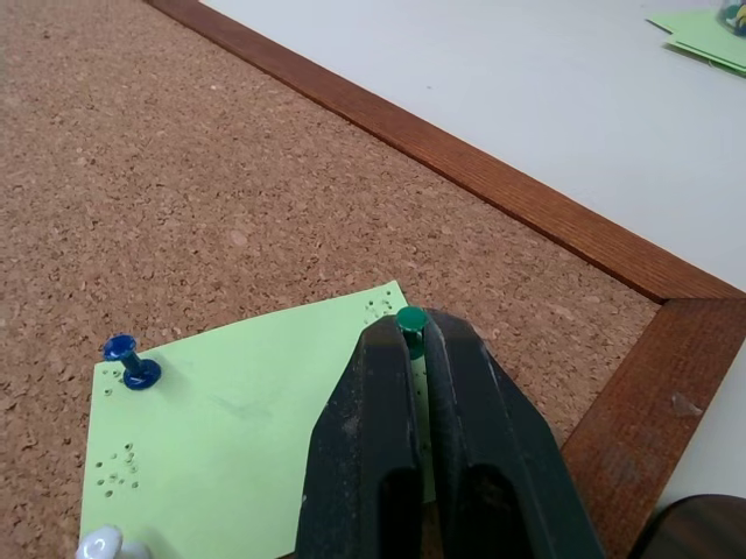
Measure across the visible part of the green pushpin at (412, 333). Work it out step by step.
Actual span ≈ 1.1 cm
Endpoints: (412, 306), (412, 359)
Span in the image = 359 − 306 = 53 px
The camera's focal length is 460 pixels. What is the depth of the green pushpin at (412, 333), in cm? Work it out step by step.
Depth = focal length × actual span ÷ span in the image = 460 × 1.1 ÷ 53 = 9.5 cm
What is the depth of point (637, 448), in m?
0.091
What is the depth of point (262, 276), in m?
0.119
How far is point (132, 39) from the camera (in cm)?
20.1
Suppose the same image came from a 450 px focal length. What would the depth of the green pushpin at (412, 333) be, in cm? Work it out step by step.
Depth = focal length × actual span ÷ span in the image = 450 × 1.1 ÷ 53 = 9.3 cm
